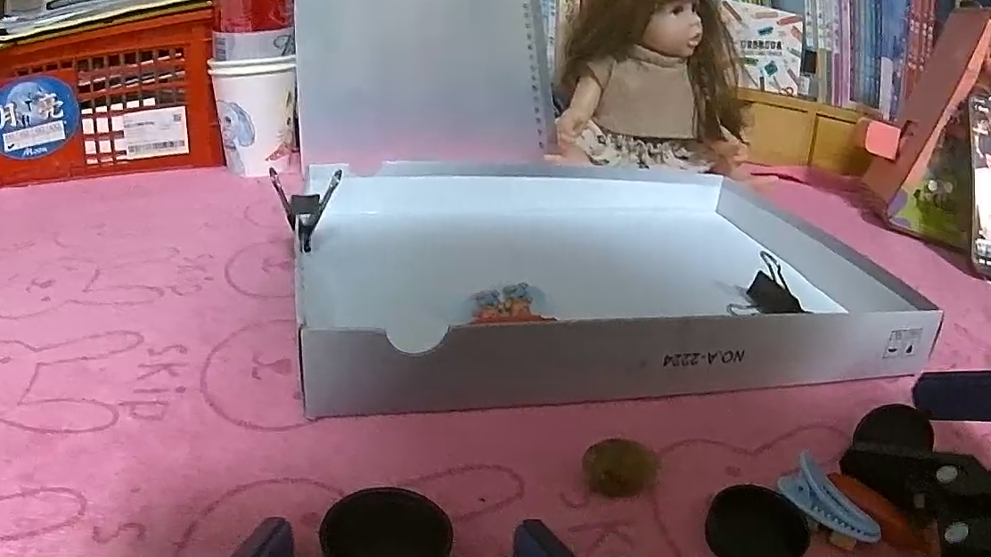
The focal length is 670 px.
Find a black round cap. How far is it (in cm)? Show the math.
Pixel: (387, 546)
Endpoints: (320, 548), (452, 548)
Size in the image = 452 - 320 = 132 px
Physical size ≈ 3.3 cm
Depth = focal length · physical size / size in the image = 670 · 3.3 / 132 = 16.8 cm
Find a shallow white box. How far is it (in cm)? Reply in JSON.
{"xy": [617, 368], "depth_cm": 23.1}
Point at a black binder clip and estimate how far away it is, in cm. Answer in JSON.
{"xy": [773, 292], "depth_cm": 30.7}
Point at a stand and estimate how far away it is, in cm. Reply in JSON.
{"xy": [941, 118], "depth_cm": 42.8}
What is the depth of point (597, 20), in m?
0.51
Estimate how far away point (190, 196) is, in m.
0.47
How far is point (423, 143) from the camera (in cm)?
53.0
